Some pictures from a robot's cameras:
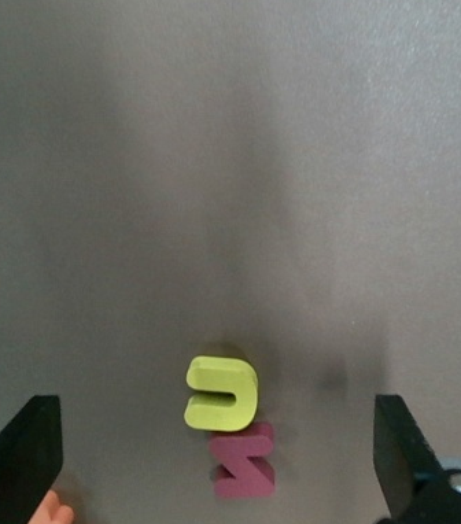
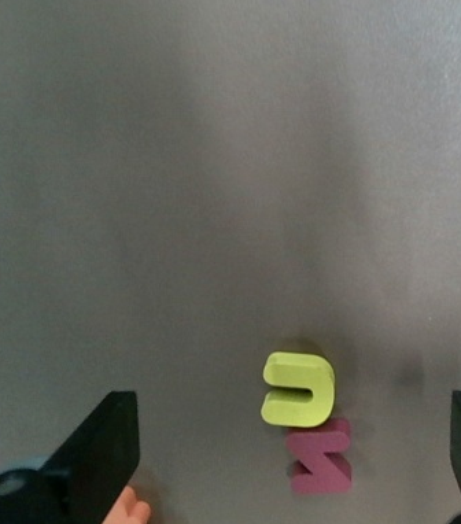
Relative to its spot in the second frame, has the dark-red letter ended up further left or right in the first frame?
Left
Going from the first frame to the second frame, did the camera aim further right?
No
